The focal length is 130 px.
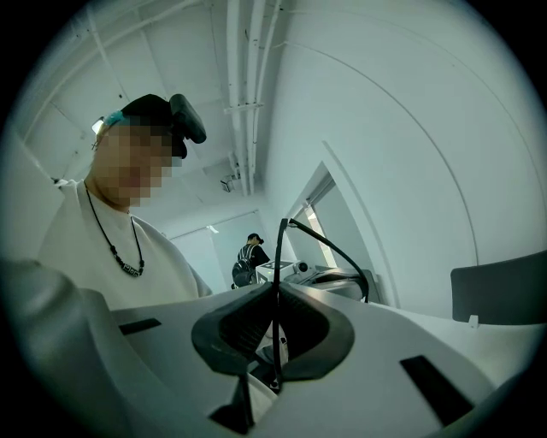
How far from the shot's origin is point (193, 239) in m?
2.325

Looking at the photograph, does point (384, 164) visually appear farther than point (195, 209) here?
No

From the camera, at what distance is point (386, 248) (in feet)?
1.875

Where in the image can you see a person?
(248, 257)

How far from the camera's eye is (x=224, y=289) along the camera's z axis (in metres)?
2.176

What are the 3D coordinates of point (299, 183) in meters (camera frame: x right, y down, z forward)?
(0.253, -0.361, 1.290)

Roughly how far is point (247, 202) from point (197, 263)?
159.6 cm

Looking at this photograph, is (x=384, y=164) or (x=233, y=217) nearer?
(x=384, y=164)

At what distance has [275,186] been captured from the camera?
1989 millimetres

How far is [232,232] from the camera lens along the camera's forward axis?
2.486 m

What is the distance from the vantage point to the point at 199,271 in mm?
2184

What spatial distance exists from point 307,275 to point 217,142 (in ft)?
8.147

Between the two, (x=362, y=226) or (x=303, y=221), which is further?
(x=303, y=221)

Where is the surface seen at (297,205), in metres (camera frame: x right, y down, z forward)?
(0.296, -0.165, 1.643)

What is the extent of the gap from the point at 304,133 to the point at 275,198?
1281 millimetres

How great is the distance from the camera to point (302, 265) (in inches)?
8.68

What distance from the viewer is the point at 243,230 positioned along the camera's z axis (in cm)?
252.3

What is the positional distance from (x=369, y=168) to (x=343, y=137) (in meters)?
0.255
